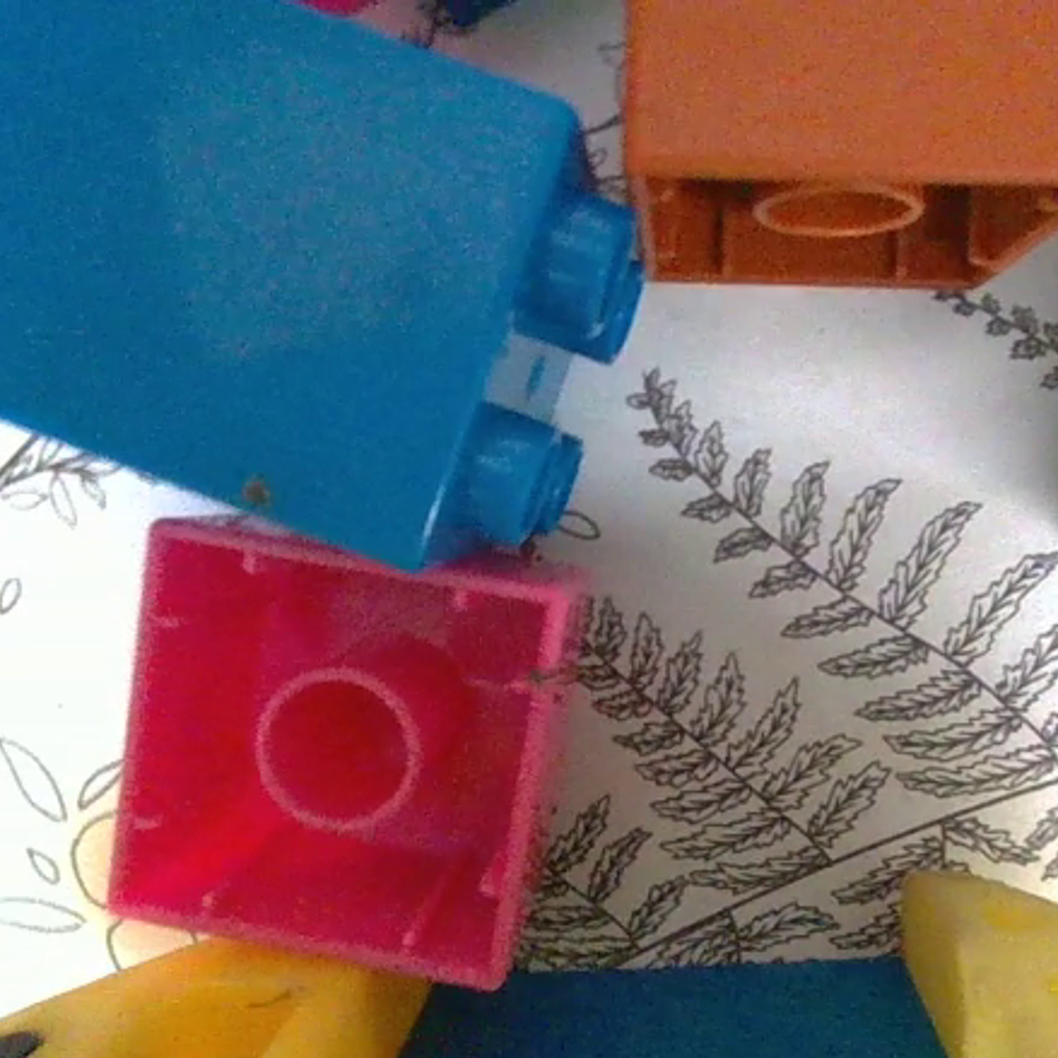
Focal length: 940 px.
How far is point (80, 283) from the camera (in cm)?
6.1
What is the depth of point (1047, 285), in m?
0.088
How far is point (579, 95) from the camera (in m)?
0.088
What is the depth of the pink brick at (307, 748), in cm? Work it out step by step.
Actual size ≈ 3.3 cm
Opposite edges: (129, 719), (542, 787)
Apparent size = √((542 − 129)² + (787 − 719)²) = 419 px
Distance from the camera = focal length × actual size ÷ apparent size = 940 × 3.3 ÷ 419 = 7.4 cm
